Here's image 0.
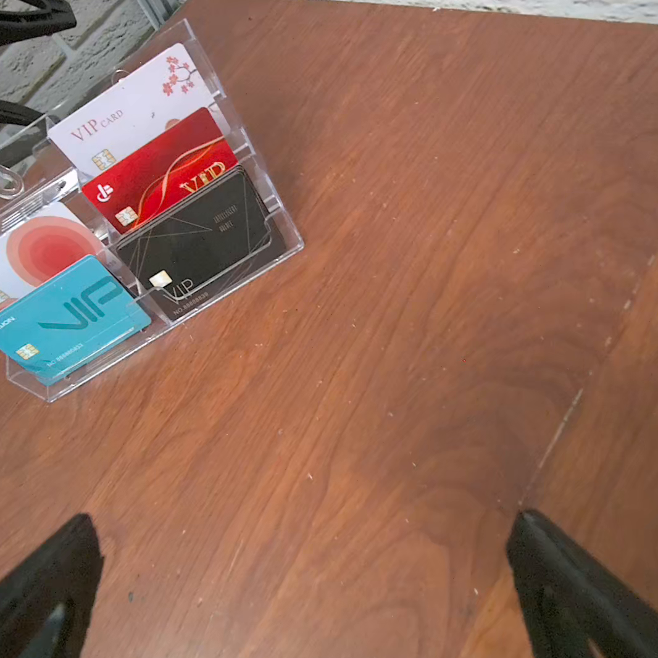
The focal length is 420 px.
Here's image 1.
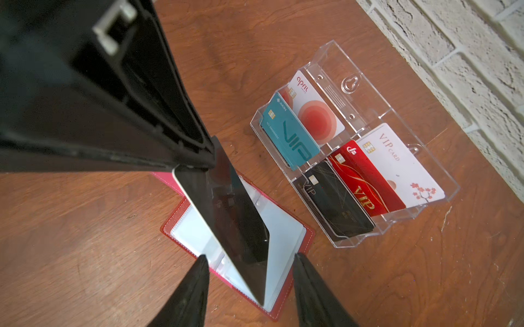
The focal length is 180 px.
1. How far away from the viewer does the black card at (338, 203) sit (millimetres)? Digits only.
219
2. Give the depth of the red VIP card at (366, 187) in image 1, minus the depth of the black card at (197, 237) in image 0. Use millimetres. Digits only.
-34
